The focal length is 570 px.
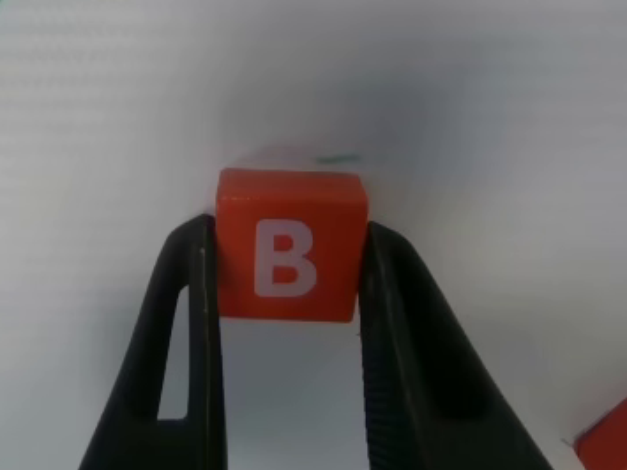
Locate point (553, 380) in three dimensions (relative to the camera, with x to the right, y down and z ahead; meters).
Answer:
(0.062, 0.038, 0.156)

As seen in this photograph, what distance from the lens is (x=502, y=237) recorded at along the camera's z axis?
137 mm

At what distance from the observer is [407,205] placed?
0.131 m

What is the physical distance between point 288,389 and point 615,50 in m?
0.105

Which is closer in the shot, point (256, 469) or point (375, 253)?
point (375, 253)

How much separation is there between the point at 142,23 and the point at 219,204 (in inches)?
1.52

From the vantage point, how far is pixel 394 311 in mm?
96

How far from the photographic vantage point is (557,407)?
0.160m

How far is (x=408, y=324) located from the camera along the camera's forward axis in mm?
101

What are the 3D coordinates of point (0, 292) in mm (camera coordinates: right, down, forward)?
(-77, 14, 131)

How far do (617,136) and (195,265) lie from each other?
0.302 feet

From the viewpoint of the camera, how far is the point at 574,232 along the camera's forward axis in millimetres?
138

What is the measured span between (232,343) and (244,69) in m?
0.067

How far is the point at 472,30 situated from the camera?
11.7cm

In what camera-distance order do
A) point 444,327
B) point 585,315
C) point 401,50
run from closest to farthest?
point 444,327 < point 401,50 < point 585,315

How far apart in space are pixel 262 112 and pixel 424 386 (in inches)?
2.51

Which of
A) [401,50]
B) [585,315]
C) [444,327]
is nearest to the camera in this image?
[444,327]

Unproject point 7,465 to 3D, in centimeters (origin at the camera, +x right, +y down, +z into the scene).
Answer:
(-9.0, 6.8, 15.5)

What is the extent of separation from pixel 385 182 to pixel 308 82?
0.028 m

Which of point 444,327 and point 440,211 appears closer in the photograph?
point 444,327

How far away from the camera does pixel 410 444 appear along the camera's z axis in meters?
0.079

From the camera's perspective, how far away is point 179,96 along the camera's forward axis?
0.116m

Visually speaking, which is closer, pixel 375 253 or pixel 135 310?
pixel 375 253
